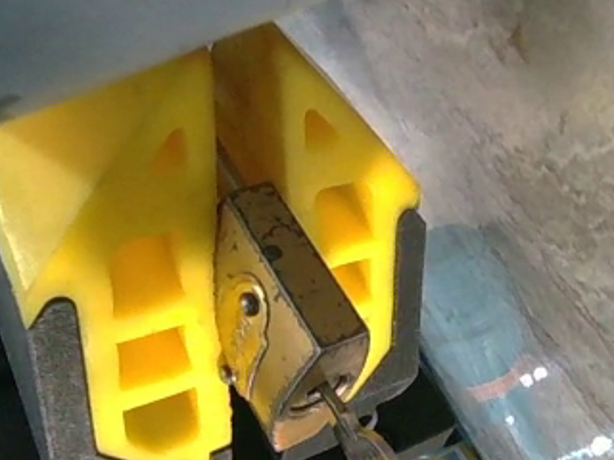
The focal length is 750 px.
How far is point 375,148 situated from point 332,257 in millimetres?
17

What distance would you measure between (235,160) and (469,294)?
8.6cm

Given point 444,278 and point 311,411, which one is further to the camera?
point 444,278

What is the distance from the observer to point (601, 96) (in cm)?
7.5

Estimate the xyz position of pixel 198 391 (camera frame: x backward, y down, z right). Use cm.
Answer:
(-10.9, 2.3, -1.5)

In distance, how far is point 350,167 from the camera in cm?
10.6

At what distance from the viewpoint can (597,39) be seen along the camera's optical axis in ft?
0.23

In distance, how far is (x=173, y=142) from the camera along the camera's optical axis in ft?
0.30

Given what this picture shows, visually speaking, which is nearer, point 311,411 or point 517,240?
point 311,411

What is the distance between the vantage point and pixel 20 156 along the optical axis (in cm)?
9.6

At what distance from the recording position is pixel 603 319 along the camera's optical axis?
100mm

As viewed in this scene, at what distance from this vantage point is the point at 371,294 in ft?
0.39

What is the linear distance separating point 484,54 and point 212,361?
2.28 inches

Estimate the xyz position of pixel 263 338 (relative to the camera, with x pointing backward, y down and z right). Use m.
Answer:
(-0.097, 0.014, -0.005)

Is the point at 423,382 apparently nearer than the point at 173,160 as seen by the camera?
No

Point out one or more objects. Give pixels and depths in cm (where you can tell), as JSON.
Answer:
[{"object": "thin silvery key", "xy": [350, 437]}, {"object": "tiny brass padlock", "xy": [283, 299], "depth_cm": 9.1}]

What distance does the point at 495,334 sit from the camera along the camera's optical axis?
167 mm
